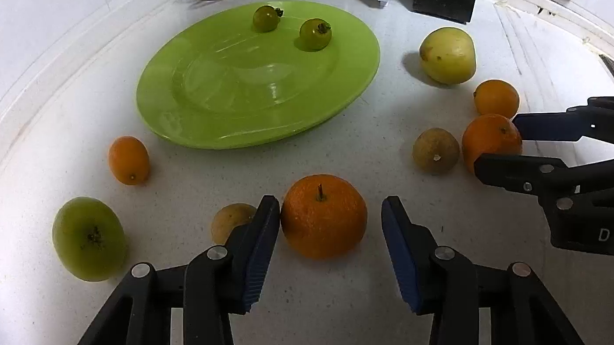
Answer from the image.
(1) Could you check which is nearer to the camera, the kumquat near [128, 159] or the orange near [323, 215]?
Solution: the orange
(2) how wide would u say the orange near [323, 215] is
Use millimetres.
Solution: 37 millimetres
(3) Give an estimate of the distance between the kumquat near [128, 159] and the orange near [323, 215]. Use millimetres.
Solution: 133 millimetres
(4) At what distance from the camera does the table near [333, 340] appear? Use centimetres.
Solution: 9.9 centimetres
